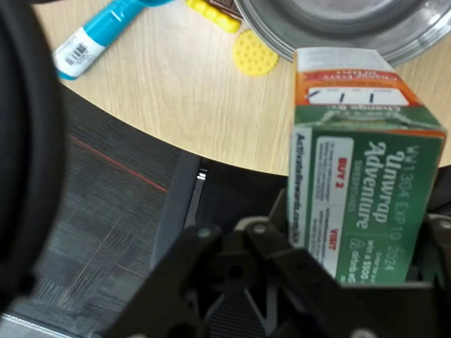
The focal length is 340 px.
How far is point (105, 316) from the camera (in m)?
1.647
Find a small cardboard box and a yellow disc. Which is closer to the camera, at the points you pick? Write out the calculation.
Small cardboard box: at (369, 135), depth ≈ 10.8 cm
Yellow disc: at (255, 57), depth ≈ 35.7 cm
Depths: 10.8 < 35.7
Closer: small cardboard box
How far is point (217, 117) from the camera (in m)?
0.388
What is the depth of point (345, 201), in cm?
12.1
